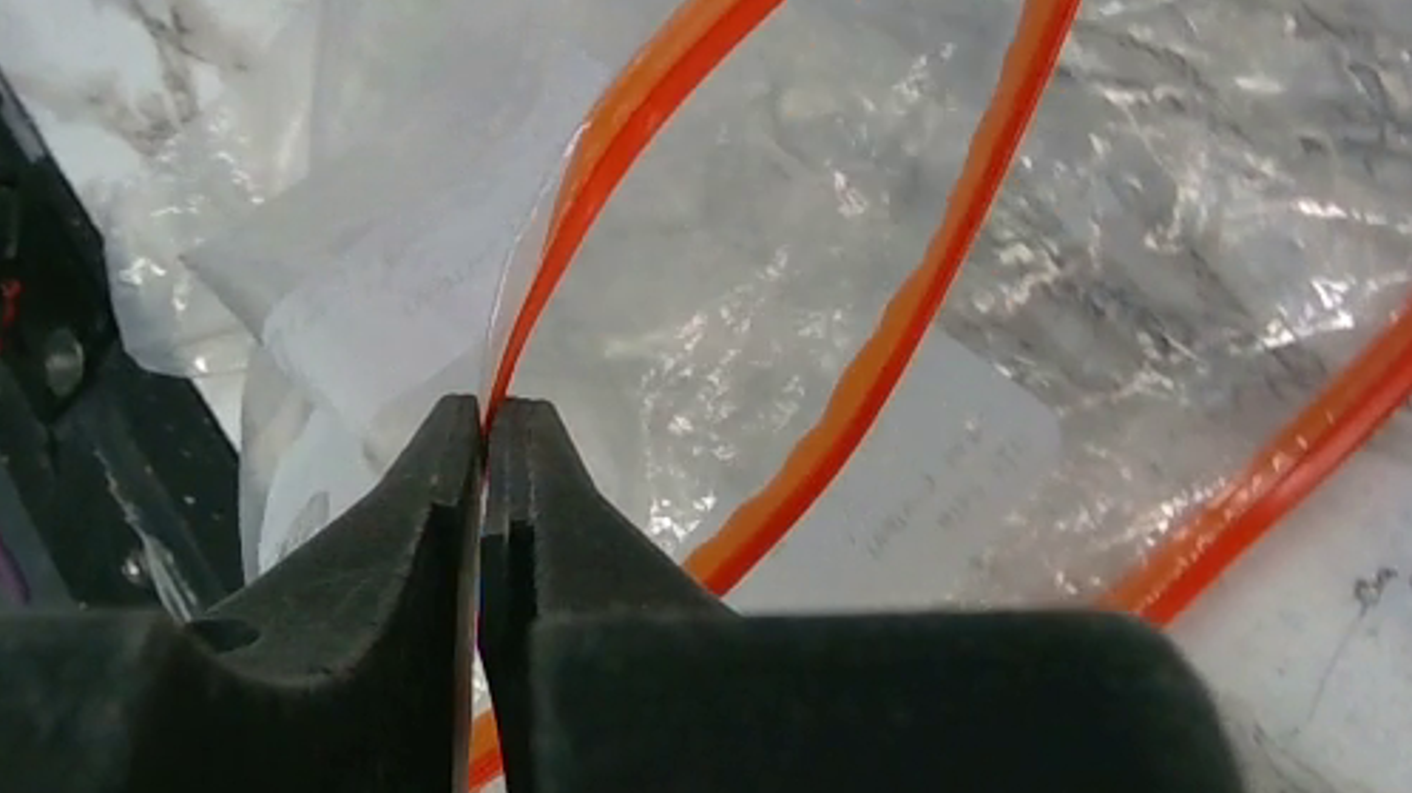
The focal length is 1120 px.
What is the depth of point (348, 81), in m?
0.417
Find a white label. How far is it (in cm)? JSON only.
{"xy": [956, 453], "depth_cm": 28.4}
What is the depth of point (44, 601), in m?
0.516
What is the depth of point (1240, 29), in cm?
25.1
